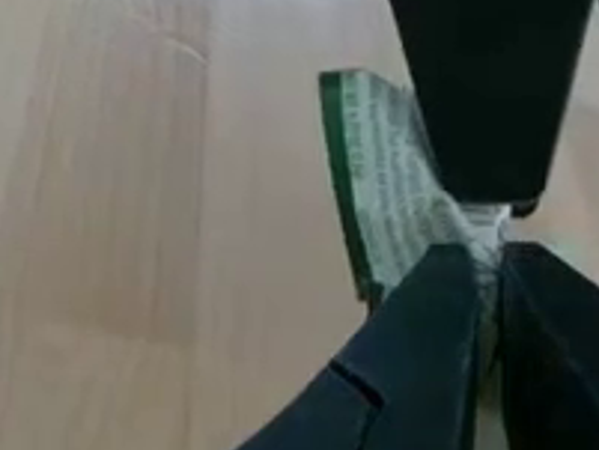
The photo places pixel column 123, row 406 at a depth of 211 millimetres.
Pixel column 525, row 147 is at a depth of 102 millimetres.
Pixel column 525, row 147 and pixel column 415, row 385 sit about 39 millimetres from each other.
